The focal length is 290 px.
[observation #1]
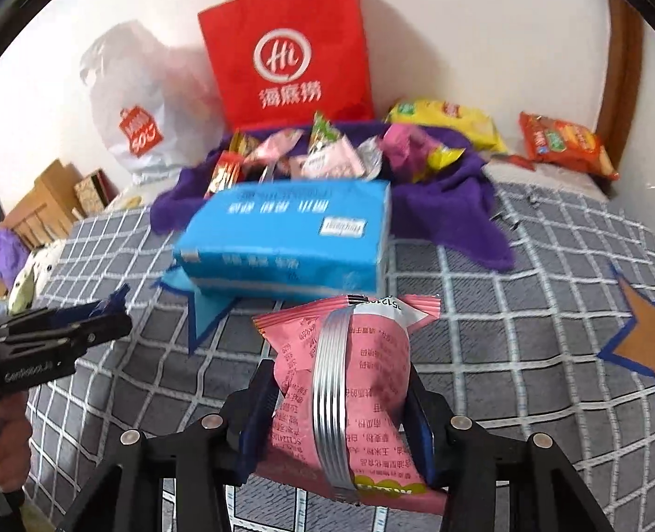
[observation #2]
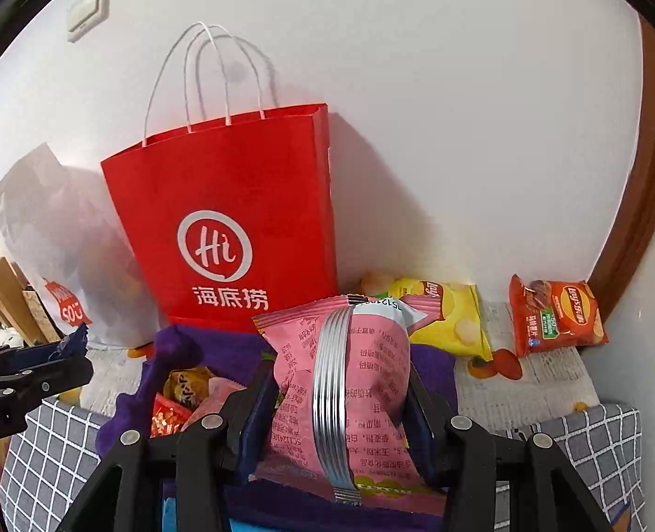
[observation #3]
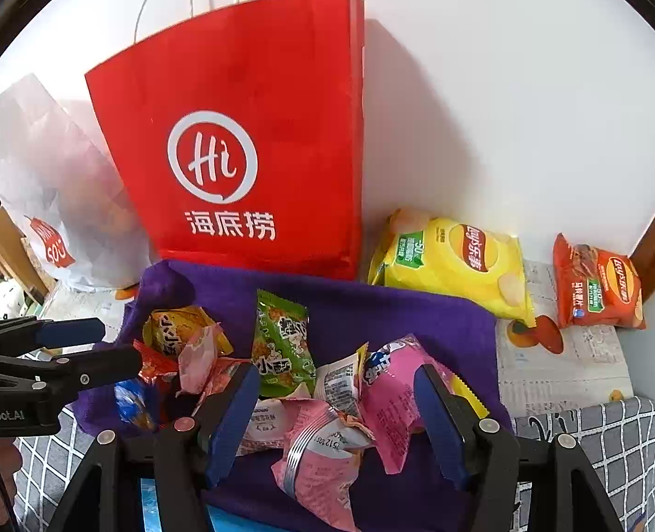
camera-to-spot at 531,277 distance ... 309 millimeters
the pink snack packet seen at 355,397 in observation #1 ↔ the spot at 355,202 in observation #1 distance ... 142 millimeters
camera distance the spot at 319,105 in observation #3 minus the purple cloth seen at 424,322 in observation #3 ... -85 millimeters
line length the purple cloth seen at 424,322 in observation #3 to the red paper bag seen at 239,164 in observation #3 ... 205 millimeters
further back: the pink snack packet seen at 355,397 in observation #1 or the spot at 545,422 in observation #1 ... The spot at 545,422 in observation #1
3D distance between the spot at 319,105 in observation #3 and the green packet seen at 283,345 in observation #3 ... 166 millimeters
